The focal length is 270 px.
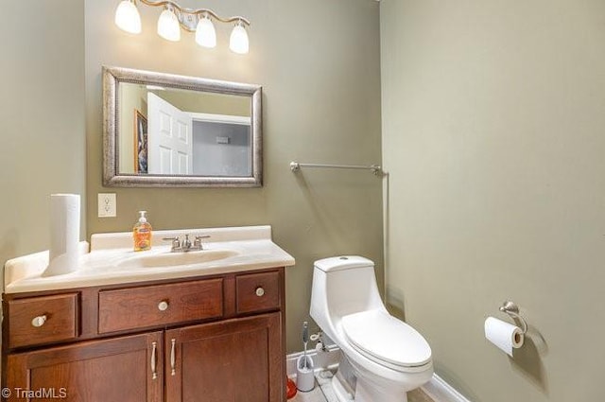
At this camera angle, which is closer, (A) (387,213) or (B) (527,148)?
(B) (527,148)

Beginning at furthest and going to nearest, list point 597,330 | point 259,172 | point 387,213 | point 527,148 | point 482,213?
point 387,213, point 259,172, point 482,213, point 527,148, point 597,330

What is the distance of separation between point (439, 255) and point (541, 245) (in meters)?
0.50

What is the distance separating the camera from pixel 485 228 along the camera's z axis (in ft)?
4.03

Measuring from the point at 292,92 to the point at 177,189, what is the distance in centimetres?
91

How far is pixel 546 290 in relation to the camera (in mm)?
1007

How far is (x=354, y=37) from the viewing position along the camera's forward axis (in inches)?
72.7

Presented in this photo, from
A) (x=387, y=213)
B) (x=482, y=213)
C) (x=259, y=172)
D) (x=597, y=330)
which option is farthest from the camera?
(x=387, y=213)

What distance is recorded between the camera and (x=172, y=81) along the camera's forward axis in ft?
4.73

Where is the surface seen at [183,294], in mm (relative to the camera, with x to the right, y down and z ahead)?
(-444, 350, 1000)

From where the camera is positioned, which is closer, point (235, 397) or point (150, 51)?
point (235, 397)

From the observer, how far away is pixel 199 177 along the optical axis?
4.91ft

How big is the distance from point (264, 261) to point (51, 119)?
1.03 metres

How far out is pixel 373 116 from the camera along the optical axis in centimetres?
189

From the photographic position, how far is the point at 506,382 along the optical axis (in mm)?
1143

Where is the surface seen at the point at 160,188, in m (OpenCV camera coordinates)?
(-0.77, -0.07, 1.44)

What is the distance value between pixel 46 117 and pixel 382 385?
178 centimetres

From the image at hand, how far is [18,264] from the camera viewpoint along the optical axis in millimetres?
874

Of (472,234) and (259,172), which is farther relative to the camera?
(259,172)

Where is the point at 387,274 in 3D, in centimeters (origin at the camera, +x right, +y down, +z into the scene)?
(60, 52, 190)

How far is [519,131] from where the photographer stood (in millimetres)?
1081

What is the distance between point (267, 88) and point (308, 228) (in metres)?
0.90

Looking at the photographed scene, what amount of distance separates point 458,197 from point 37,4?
1.97m
